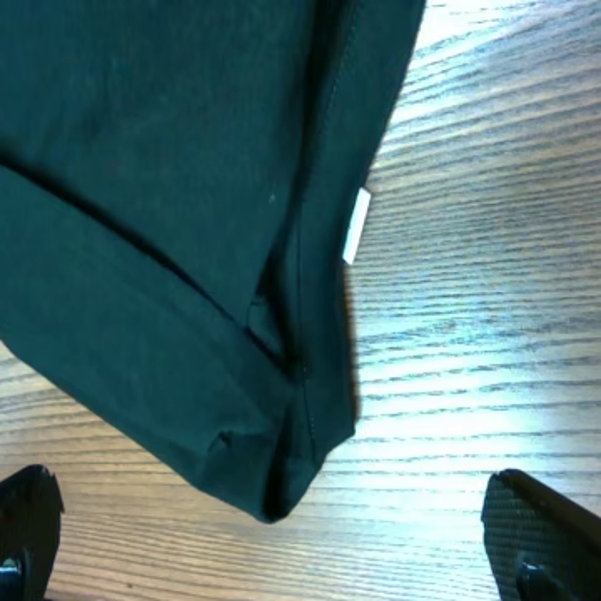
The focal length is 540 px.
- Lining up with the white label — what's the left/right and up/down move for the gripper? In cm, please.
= 3.1 right, then 2.8 up
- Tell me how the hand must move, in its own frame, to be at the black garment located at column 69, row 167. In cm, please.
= 8.0 left, then 3.0 up, then 14.3 forward
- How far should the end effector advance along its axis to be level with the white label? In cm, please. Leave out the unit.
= 11.0
